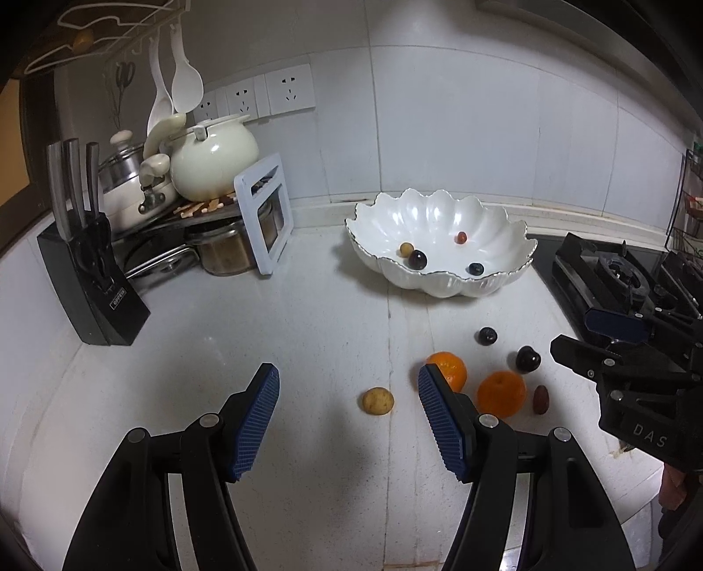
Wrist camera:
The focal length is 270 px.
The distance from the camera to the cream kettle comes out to 0.32m.
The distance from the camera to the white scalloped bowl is 0.47m.
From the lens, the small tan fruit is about 0.22m away.
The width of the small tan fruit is 0.03m.
